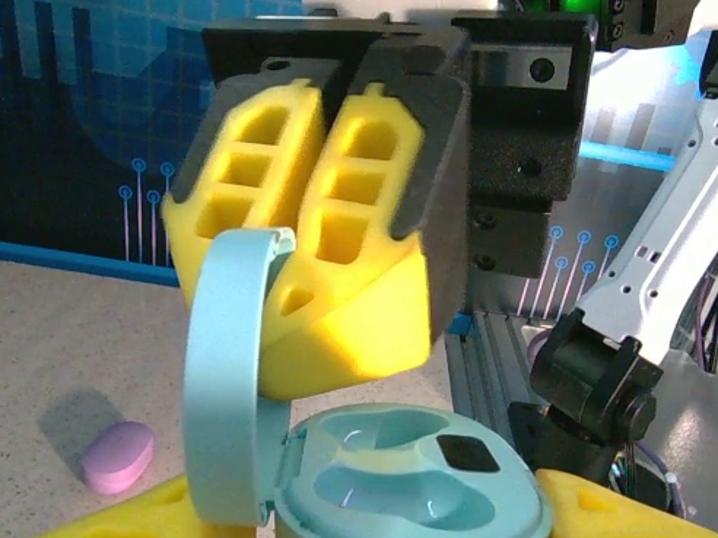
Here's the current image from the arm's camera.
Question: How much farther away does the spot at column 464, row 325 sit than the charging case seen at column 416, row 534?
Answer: Around 68.5 centimeters.

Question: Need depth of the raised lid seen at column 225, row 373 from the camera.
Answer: Around 6.5 centimeters.

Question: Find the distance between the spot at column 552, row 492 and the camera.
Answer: Around 8.2 centimeters.

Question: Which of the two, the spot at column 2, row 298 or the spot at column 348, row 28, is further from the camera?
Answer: The spot at column 2, row 298.

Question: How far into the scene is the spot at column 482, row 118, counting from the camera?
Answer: Around 14.7 centimeters.

